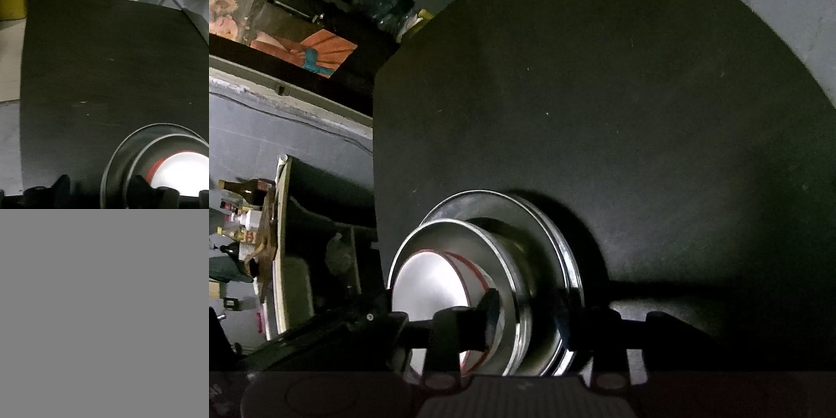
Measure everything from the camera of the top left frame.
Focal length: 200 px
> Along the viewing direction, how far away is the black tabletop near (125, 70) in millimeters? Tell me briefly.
Approximately 309 millimeters.
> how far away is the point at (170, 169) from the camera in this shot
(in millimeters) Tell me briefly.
159 millimeters.
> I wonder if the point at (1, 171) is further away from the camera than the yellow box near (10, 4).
no
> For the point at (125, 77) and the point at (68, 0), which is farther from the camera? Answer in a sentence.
The point at (68, 0) is the farther one.
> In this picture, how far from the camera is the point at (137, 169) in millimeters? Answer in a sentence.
That's 164 millimeters.
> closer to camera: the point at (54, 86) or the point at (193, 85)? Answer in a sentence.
The point at (54, 86) is closest.
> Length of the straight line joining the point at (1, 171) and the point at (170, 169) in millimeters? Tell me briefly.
Best guess: 933 millimeters.
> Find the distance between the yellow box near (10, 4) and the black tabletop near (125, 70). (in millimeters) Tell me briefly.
Approximately 1481 millimeters.
